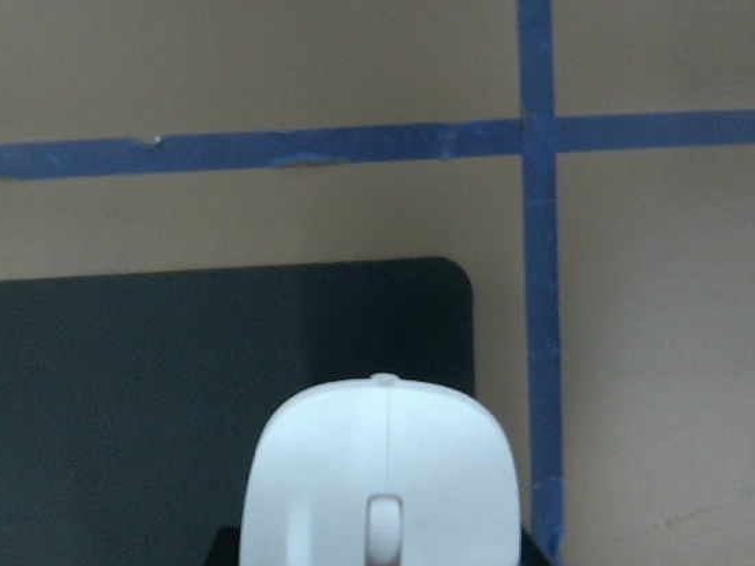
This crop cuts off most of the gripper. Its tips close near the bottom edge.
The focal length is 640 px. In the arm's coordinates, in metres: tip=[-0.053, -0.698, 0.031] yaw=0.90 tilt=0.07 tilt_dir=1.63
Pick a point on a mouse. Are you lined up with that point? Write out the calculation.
Mouse: pixel (380, 538)
Spot straight below the gripper: (367, 555)
Error right in the picture ~ -0.001 m
Error up in the picture ~ 0.014 m
Picture right, in the arm's axes = (cos(yaw), sin(yaw)) = (cos(0.90), sin(0.90)) = (0.622, 0.783)
Picture up, in the arm's axes = (-sin(yaw), cos(yaw)) = (-0.783, 0.622)
Move = error right * picture right + error up * picture up = -0.001 * (0.622, 0.783) + 0.014 * (-0.783, 0.622) = (-0.012, 0.008) m
Goal = tip + move = (-0.053, -0.698) + (-0.012, 0.008) = (-0.065, -0.690) m
Distance to move = sqrt((-0.012)**2 + 0.008**2) = 0.014 m
Lined up (within 0.02 m)? 0.014 < 0.02, so yes
